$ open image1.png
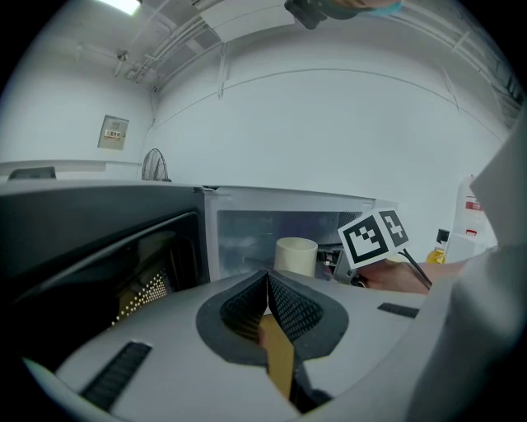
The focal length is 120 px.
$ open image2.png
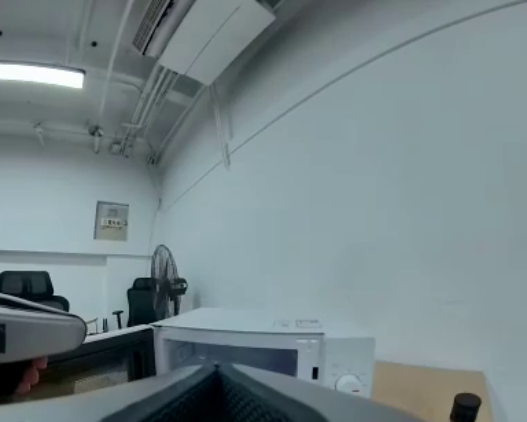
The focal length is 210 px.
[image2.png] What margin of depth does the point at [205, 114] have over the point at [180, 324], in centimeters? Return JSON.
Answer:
{"answer_cm": 182.8}
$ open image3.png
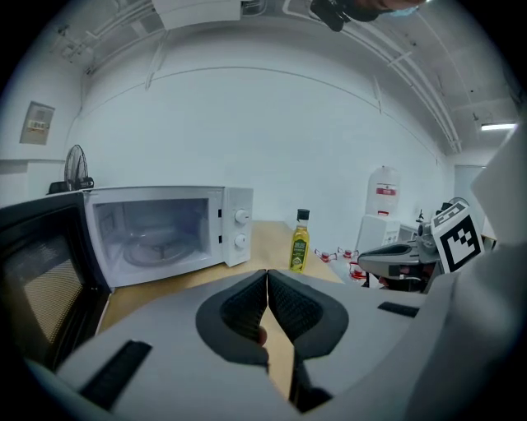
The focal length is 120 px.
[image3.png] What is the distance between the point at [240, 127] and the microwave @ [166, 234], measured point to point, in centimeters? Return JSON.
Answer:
{"answer_cm": 87.4}
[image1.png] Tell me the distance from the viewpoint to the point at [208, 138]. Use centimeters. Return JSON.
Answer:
{"answer_cm": 109.9}
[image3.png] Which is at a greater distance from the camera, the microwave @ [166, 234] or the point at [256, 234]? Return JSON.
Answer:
{"answer": "point at [256, 234]"}
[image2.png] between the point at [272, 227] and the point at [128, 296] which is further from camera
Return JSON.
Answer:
{"answer": "point at [128, 296]"}
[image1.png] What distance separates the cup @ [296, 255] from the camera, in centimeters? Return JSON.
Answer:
{"answer_cm": 20.2}
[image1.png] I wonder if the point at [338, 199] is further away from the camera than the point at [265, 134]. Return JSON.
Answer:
{"answer": false}
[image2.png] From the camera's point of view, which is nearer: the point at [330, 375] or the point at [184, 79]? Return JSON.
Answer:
{"answer": "point at [330, 375]"}
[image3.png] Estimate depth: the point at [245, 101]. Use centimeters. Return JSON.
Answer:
{"answer_cm": 80.4}
